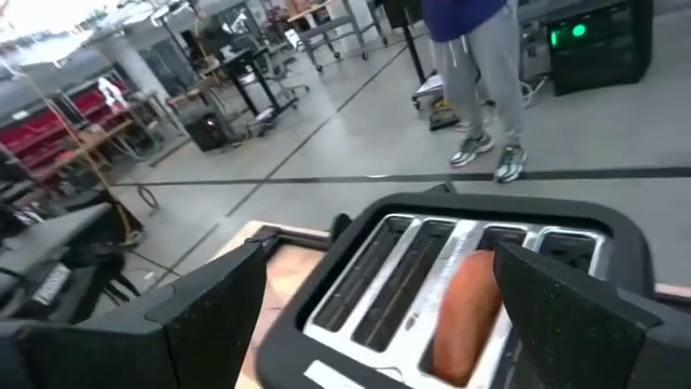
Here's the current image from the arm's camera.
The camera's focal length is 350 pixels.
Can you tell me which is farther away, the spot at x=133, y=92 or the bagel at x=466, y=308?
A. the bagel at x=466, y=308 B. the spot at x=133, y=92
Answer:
B
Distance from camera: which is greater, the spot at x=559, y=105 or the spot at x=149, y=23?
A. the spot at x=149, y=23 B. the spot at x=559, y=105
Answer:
A
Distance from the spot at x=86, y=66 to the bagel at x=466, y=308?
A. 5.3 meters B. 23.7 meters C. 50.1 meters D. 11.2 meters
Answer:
A
